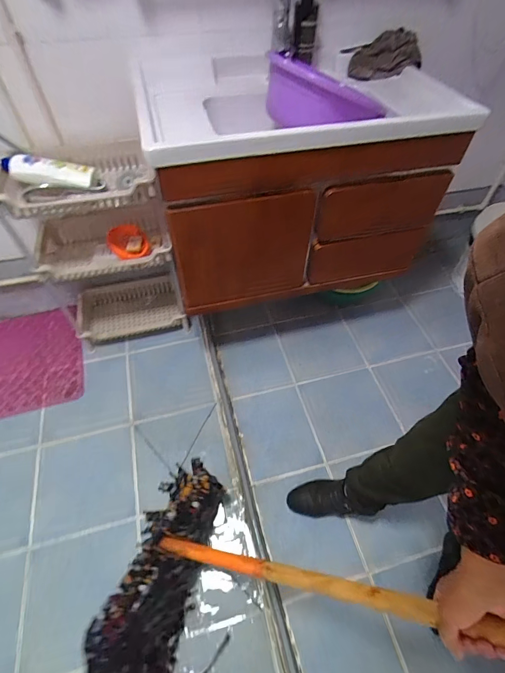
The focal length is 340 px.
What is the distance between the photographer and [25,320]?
140.5cm

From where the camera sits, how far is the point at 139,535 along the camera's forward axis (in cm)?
97.3

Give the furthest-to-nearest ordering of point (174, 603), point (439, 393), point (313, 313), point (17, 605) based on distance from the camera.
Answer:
point (313, 313), point (439, 393), point (17, 605), point (174, 603)

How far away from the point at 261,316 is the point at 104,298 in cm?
65.6

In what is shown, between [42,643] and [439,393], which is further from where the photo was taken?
[439,393]

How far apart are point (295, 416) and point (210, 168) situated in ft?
2.76

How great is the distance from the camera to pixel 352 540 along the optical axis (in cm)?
99.6

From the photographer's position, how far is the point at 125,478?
1069 mm

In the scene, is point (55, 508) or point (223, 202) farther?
point (55, 508)

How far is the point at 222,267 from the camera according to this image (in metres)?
0.97

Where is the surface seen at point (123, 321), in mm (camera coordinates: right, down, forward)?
(-523, -62, 1383)

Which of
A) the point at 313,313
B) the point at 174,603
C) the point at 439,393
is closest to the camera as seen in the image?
the point at 174,603

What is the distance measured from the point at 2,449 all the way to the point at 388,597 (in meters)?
1.18

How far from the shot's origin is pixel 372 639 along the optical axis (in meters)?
0.84

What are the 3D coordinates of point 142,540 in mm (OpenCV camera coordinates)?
(-312, 576, 964)

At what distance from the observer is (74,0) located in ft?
2.49

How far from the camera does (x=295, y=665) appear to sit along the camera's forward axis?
0.82m

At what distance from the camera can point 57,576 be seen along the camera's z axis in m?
0.91

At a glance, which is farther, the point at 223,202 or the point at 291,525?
the point at 291,525

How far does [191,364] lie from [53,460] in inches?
21.41

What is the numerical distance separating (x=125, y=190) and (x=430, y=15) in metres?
1.02

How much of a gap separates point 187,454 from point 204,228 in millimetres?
708

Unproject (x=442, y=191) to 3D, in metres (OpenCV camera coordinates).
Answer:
(0.541, -0.414, 0.970)
